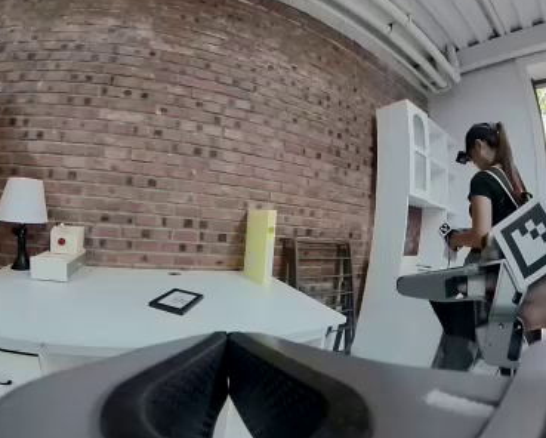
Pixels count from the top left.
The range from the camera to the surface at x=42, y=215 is 22.6 in.
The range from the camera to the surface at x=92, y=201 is 30.1 in.
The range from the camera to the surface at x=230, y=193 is 43.1 in.
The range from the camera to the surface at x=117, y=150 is 31.8 in.
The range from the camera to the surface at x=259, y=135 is 45.8 in.
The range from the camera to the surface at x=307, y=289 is 54.4 in.
